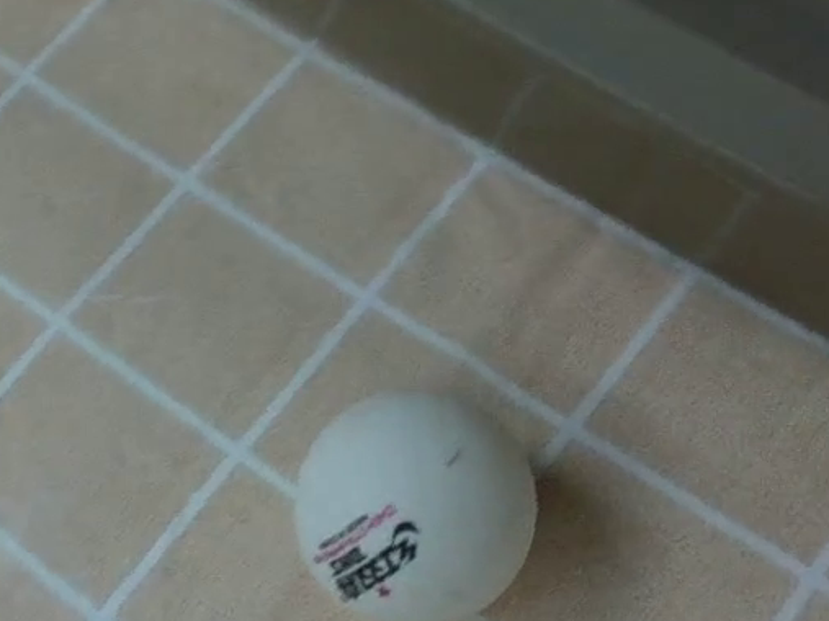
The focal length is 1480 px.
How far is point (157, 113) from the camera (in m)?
0.323
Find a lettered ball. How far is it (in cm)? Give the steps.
Location: (416, 510)
Opposite edges: (319, 435), (511, 584)
Apparent span = √((511 − 319)² + (584 − 435)²) = 243 px
Actual span ≈ 4.0 cm
Depth = focal length × actual span / apparent span = 1480 × 4.0 / 243 = 24.4 cm
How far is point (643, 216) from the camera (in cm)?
28.0
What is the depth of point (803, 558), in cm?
25.9
